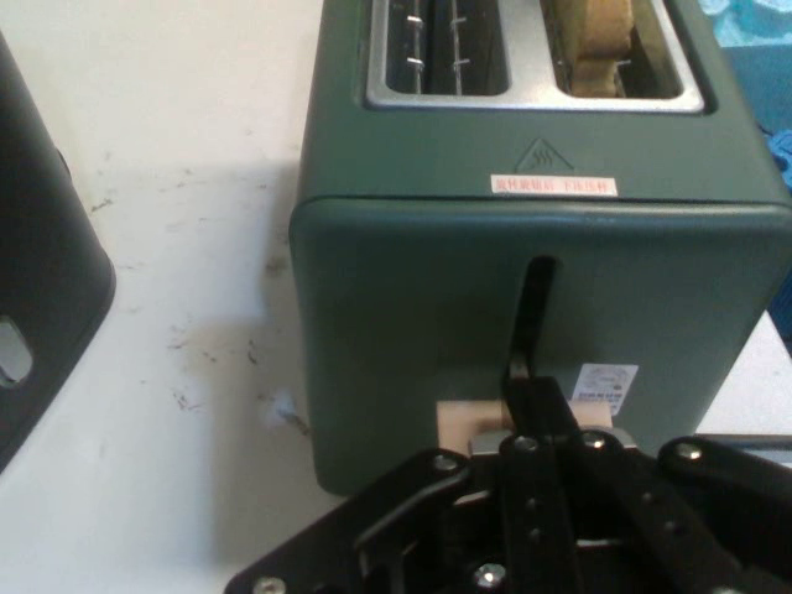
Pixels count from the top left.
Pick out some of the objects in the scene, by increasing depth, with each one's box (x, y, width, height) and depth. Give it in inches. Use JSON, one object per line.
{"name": "green toaster", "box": [290, 0, 502, 494], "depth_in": 7.2}
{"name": "bread slice", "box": [553, 0, 81, 98], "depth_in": 9.4}

